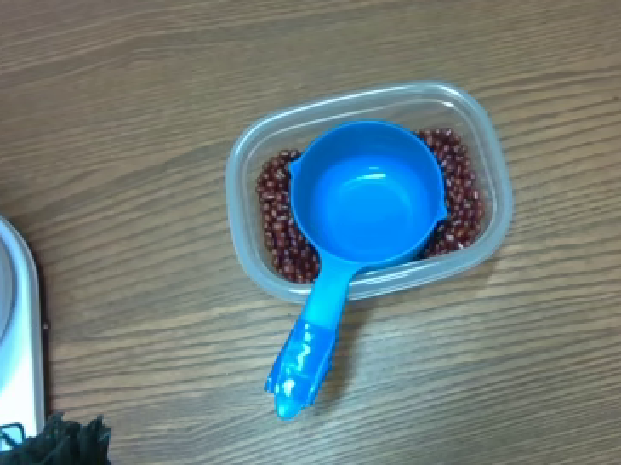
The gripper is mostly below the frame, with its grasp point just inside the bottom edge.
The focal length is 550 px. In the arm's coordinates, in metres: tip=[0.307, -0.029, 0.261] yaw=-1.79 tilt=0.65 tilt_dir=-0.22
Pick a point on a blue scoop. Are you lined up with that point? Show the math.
Blue scoop: at (368, 203)
Where the gripper would land, going straight down: (379, 398)
Error right in the picture: about -0.009 m
Error up in the picture: about 0.125 m
Picture right, in the arm's axes = (cos(yaw), sin(yaw)) = (cos(-1.79), sin(-1.79)) = (-0.217, -0.976)
Picture up, in the arm's axes = (-sin(yaw), cos(yaw)) = (0.976, -0.217)
Move = error right * picture right + error up * picture up = -0.009 * (-0.217, -0.976) + 0.125 * (0.976, -0.217) = (0.124, -0.018) m
Target = tip + move = (0.307, -0.029) + (0.124, -0.018) = (0.431, -0.047) m
Distance to move = sqrt(0.124^2 + (-0.018)^2) = 0.125 m
Lined up (within 0.02 m)? 0.125 >= 0.02, so no
